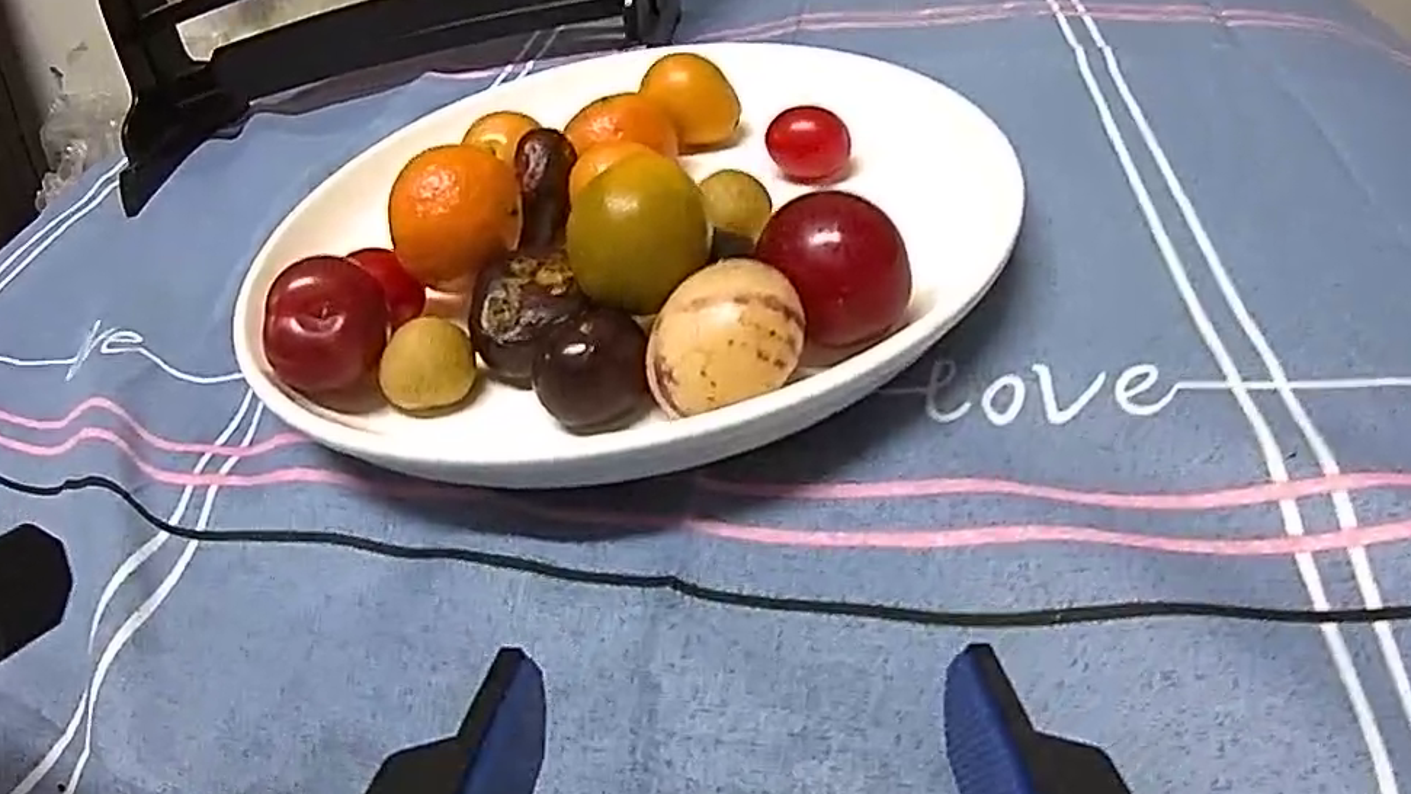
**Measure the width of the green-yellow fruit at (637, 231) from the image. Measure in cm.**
4 cm.

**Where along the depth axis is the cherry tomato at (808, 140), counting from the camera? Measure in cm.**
30 cm.

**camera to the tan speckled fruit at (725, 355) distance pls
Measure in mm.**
196 mm.

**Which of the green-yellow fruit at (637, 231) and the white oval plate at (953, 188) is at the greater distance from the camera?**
The white oval plate.

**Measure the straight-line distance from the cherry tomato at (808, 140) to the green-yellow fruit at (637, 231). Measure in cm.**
11 cm.

